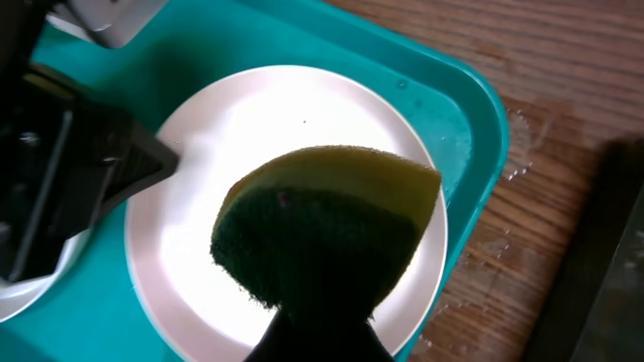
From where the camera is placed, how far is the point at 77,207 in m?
0.12

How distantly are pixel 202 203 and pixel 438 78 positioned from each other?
164 mm

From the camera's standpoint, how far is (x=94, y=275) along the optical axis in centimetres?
22.0

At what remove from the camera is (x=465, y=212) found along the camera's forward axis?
18.1cm

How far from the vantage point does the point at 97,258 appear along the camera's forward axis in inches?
8.67

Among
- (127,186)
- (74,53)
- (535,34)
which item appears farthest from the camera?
(74,53)

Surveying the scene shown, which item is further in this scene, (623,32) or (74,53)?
(74,53)

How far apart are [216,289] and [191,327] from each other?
0.096ft

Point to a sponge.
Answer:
(332, 226)

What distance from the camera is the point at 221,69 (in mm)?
215

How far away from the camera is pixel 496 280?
0.618ft

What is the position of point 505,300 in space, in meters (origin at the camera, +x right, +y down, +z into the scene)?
(0.108, 0.070, 0.187)

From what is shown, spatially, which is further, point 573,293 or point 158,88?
point 158,88

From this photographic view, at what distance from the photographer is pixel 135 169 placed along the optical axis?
170 mm

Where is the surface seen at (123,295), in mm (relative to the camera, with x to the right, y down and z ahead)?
(-131, 77, 216)

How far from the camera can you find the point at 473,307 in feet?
0.62

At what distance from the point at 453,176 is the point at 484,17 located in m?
0.10
